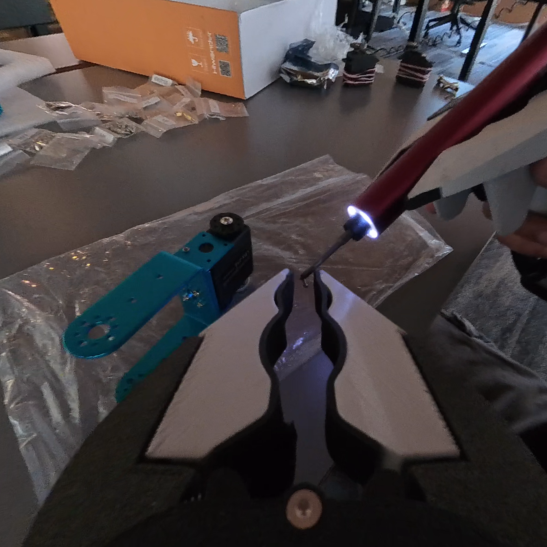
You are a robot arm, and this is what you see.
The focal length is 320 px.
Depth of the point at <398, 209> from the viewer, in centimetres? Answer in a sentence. From the viewpoint of this photo, the point at <398, 209> is 14.5 cm away.
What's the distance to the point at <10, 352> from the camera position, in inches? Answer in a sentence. The depth of the point at <10, 352> is 7.7 in.
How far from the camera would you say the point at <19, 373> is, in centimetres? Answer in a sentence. From the viewpoint of this photo, the point at <19, 373> is 18.7 cm away.
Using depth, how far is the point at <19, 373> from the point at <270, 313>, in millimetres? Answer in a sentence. The distance from the point at <19, 373> to the point at <270, 313> is 166 mm.
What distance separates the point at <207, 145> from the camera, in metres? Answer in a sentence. From where the picture was taken, the point at <207, 145> is about 0.367 m away.
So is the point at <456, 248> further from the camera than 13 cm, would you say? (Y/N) Y.
